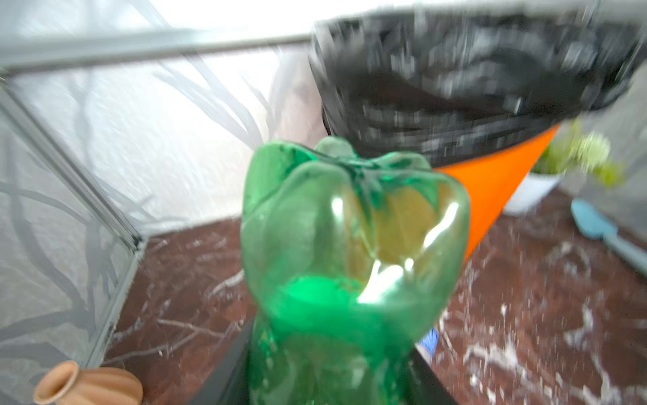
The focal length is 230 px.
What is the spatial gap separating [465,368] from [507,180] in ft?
0.894

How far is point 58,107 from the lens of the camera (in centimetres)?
41.5

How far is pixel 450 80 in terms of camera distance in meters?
0.183

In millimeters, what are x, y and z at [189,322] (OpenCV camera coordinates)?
(-249, 211, 425)

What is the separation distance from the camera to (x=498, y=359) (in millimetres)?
354

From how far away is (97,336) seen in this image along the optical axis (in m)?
0.462

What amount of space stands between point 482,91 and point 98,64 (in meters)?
0.578

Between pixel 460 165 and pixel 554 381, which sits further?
pixel 554 381

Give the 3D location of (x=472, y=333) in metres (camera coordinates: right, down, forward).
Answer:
(0.254, 0.208, 0.383)

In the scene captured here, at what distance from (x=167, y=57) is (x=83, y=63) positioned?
0.429 ft

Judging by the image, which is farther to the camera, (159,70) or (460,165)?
(159,70)

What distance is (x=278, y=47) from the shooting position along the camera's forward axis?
0.449 m

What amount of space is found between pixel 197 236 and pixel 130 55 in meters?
0.368

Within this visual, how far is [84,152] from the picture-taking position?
0.469 meters

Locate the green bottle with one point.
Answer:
(349, 262)

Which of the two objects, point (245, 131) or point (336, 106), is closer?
point (336, 106)

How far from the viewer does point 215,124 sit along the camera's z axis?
0.505 m

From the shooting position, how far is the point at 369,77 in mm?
183
